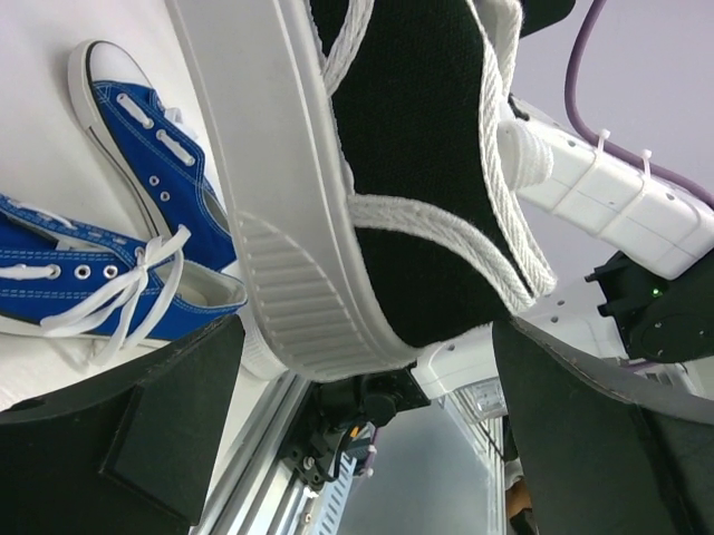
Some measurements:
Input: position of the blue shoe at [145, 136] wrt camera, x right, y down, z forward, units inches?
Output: (-7.9, -4.8, 15.7)
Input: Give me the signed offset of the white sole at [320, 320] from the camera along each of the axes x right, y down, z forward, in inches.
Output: (-0.4, 0.6, 4.7)
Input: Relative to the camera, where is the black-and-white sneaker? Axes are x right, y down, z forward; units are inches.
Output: (0.3, -1.2, 4.1)
